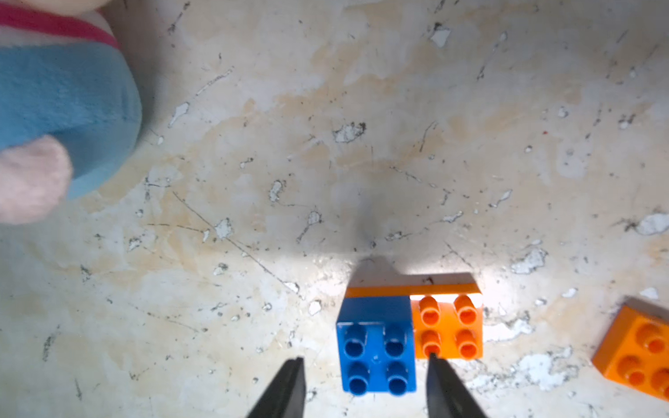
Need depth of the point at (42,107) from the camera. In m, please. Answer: 0.093 metres
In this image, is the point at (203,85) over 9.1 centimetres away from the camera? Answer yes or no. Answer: Yes
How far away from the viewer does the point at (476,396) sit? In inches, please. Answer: 5.9 inches
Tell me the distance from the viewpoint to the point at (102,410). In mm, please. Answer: 189 millimetres
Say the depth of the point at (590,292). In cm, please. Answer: 13.1 centimetres
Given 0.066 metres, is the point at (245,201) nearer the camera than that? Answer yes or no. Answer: No
